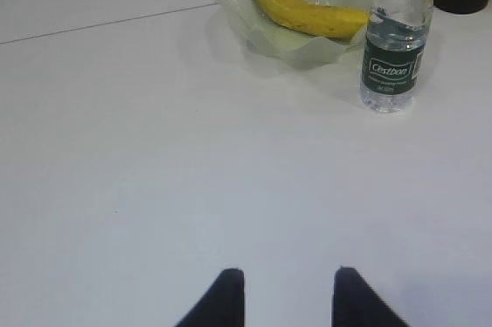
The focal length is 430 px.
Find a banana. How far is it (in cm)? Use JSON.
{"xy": [288, 10], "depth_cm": 57.6}
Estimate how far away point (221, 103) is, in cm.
51.1
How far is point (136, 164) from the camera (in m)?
0.457
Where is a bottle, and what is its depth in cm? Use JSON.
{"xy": [400, 13], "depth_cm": 39.5}
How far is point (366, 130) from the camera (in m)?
0.466
